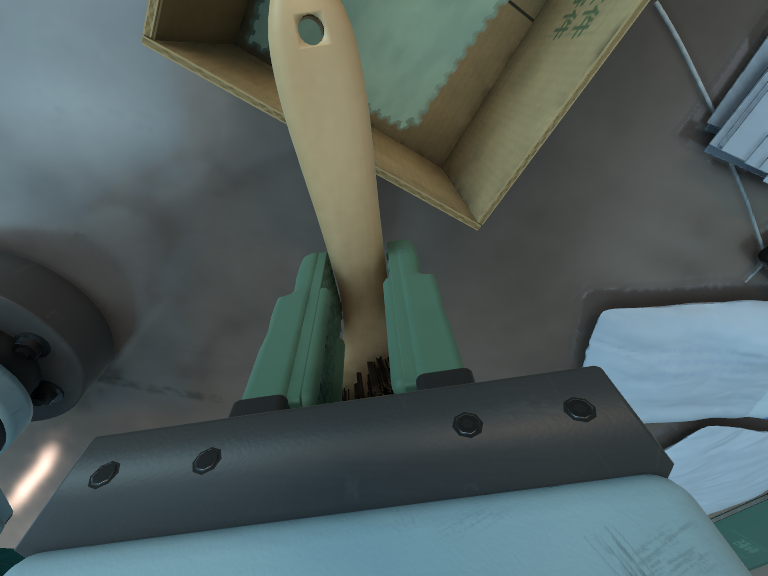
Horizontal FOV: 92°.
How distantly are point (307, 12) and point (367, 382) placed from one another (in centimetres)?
13.4

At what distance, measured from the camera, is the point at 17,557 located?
219.1cm

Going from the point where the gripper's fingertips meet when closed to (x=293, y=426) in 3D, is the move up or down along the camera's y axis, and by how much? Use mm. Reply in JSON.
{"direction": "down", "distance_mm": 29}

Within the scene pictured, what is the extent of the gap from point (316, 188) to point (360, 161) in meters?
0.016

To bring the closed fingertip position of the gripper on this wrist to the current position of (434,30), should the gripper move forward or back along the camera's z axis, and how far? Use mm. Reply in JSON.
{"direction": "forward", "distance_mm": 75}

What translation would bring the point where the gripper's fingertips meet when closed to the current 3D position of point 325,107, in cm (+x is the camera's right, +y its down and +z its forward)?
(-0.8, -4.7, -4.6)

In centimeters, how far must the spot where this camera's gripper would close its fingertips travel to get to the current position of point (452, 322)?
22.2

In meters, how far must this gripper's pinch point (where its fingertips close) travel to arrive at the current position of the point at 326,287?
0.027

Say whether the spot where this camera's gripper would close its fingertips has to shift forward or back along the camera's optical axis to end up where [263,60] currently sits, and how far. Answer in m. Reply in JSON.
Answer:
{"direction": "forward", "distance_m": 0.082}

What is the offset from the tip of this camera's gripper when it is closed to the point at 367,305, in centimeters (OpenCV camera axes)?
(0.2, 1.2, -0.9)

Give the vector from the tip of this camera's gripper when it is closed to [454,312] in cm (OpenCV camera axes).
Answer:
(7.6, 2.8, 19.9)

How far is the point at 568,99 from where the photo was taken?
0.159 metres

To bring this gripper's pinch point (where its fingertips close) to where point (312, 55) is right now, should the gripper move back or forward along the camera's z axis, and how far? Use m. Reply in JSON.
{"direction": "back", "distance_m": 0.052}

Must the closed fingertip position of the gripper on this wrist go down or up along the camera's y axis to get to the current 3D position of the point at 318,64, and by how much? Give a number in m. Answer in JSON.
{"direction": "up", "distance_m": 0.057}

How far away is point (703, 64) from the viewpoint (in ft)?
0.818

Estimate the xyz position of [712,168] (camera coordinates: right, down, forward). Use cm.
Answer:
(25.5, -9.3, 28.8)

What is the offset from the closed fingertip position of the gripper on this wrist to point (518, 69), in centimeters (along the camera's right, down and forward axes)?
(8.8, -12.5, 6.7)

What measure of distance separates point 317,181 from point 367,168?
1.6cm

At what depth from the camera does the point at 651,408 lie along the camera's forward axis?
39.7 centimetres

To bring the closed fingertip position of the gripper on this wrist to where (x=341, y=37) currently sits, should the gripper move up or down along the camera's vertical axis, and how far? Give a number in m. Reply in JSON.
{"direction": "up", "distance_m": 0.064}
